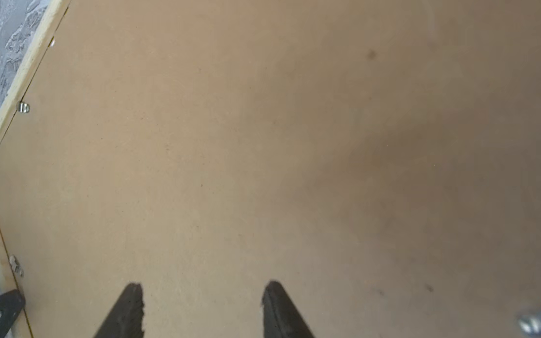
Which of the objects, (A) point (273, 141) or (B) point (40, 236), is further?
(B) point (40, 236)

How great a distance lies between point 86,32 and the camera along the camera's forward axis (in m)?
0.224

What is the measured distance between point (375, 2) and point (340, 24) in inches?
0.61

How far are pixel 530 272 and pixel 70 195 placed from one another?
0.861ft

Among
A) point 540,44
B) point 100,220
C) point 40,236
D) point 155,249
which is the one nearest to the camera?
point 540,44

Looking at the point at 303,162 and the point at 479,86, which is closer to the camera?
the point at 479,86

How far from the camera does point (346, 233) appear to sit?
15.5cm

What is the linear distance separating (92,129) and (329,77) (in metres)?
0.175

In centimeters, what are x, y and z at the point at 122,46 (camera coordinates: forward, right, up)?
(20.7, -10.4, 8.0)

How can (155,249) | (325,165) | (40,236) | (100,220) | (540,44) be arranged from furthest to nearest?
(40,236), (100,220), (155,249), (325,165), (540,44)

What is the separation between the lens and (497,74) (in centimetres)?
12.9

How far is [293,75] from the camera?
159 millimetres

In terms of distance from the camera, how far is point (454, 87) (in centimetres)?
13.4

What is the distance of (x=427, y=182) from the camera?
0.141 meters

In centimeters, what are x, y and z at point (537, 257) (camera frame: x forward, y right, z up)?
(13.1, 8.3, -2.4)

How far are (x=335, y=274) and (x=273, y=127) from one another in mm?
66

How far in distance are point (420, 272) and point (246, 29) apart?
12.6cm

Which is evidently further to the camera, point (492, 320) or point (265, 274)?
point (265, 274)

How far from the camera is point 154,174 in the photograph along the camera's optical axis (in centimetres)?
20.0

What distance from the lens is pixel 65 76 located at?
0.782 ft

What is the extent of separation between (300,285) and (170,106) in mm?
115

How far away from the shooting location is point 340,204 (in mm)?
155

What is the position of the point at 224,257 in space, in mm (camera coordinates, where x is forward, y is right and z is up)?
(182, -27, -43)
